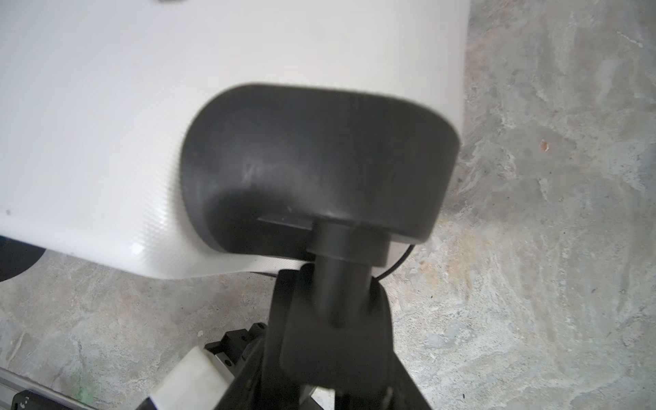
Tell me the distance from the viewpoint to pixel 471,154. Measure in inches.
10.0 inches.
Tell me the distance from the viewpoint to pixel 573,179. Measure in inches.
9.3 inches.
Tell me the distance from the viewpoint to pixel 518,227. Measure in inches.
9.5 inches.
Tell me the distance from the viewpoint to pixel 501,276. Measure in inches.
9.5 inches.
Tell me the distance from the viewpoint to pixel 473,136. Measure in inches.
10.0 inches.
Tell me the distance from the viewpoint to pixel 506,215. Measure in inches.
9.6 inches.
